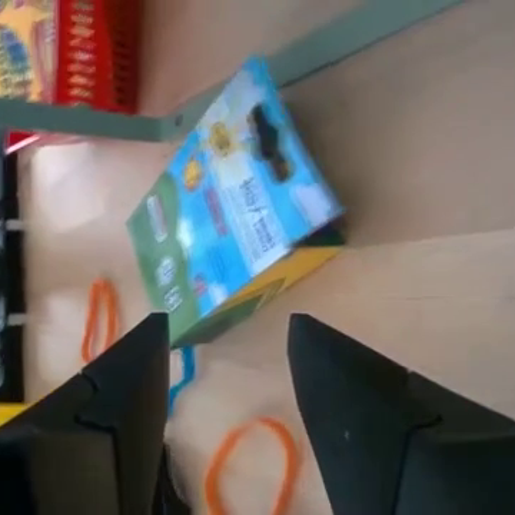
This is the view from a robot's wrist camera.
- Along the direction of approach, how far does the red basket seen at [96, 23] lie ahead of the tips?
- roughly 213 mm
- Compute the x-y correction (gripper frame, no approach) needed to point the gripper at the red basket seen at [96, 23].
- left by 68 mm and up by 88 mm
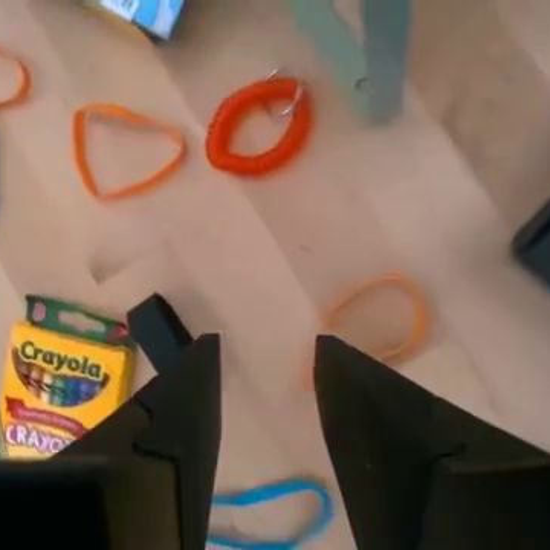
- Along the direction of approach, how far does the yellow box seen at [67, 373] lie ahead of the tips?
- roughly 130 mm
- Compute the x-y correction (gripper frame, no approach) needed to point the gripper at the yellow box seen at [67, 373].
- left by 95 mm and down by 86 mm
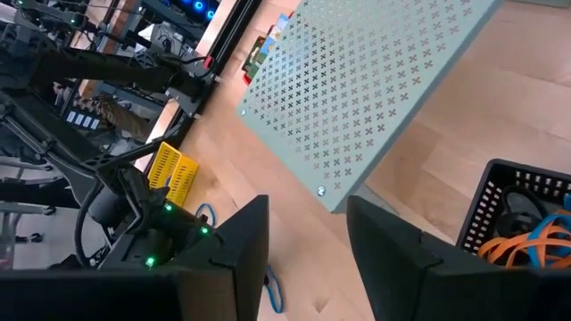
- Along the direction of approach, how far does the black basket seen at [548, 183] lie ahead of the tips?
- roughly 129 mm
